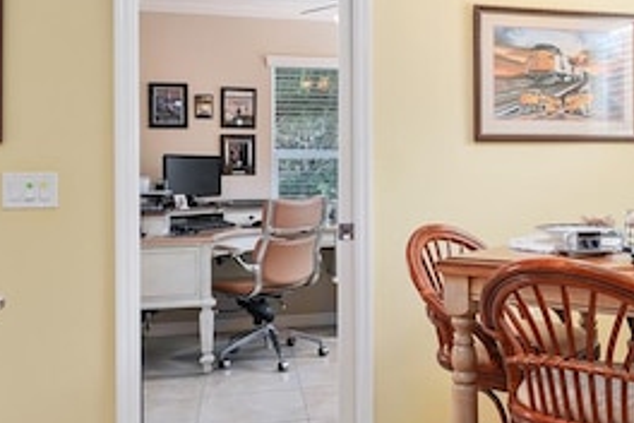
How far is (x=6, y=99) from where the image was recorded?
8.91 ft

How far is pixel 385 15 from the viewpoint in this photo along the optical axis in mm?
2822

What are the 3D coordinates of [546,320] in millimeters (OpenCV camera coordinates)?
(499, 236, 1471)

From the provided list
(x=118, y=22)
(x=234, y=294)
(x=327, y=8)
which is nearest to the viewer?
(x=118, y=22)

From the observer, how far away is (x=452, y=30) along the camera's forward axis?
9.39 ft

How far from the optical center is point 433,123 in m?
2.88

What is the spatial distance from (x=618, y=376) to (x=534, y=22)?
1.92 m

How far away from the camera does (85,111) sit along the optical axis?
8.98ft

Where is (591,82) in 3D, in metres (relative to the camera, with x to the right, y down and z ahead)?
(1.22, -0.57, 2.94)

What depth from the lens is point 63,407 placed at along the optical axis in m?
2.79

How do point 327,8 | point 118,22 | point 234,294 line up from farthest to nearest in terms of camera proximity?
point 327,8
point 234,294
point 118,22

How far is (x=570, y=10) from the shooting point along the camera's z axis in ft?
9.53

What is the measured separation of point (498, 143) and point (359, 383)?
45.2 inches

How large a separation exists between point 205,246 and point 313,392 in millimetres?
1092

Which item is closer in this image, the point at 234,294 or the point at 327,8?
the point at 234,294

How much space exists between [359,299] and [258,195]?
3.12 metres

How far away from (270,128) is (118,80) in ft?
10.5

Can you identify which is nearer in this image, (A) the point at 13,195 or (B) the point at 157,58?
(A) the point at 13,195

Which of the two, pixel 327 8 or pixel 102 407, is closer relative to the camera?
pixel 102 407

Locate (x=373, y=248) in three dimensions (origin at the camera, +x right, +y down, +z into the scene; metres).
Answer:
(0.24, 0.15, 2.85)

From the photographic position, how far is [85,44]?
2729 millimetres

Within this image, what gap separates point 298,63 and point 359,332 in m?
3.45

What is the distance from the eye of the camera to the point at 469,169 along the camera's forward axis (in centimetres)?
290
